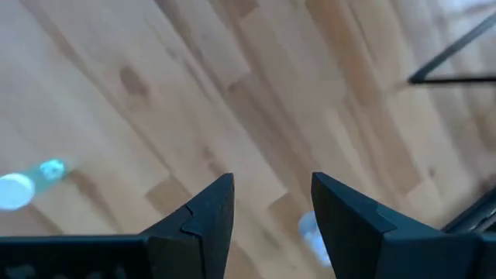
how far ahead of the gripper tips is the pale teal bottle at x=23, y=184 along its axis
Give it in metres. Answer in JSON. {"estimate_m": 0.074}
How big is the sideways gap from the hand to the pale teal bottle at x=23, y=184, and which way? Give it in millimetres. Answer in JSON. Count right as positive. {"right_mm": -192}
